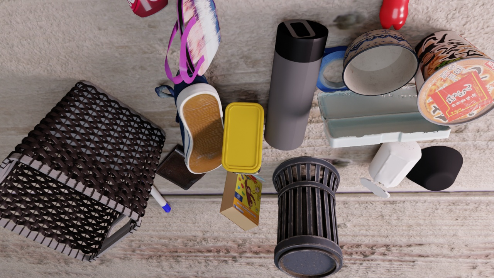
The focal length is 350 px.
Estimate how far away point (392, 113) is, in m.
0.602
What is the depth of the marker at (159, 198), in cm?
96.8
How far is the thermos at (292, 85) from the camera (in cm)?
64.9
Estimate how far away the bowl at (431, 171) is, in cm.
78.2
